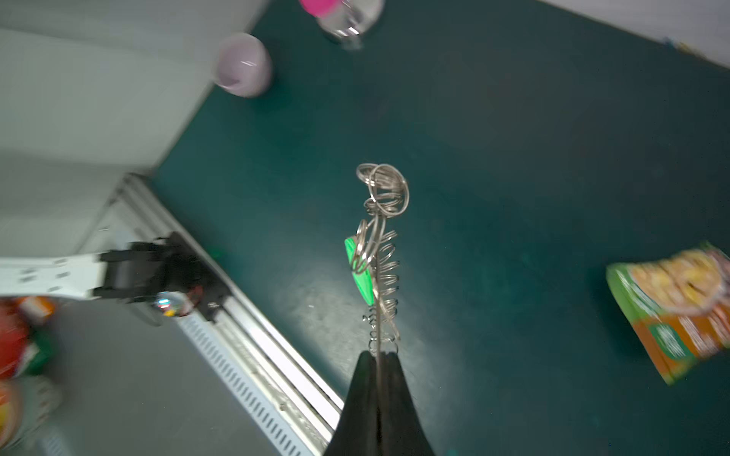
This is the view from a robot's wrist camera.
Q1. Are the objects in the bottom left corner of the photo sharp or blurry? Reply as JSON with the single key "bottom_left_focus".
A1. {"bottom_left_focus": "blurry"}

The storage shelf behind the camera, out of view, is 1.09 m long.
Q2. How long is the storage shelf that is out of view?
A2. The storage shelf is 1.09 m long.

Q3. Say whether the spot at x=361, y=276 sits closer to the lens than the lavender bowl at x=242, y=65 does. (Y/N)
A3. Y.

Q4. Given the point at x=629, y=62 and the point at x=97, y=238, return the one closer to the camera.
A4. The point at x=629, y=62.

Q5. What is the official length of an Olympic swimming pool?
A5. 50 metres

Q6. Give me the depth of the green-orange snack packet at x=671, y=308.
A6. 327 mm.

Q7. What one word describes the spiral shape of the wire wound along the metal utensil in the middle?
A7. Coiled

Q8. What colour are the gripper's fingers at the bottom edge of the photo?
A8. The gripper's fingers are black.

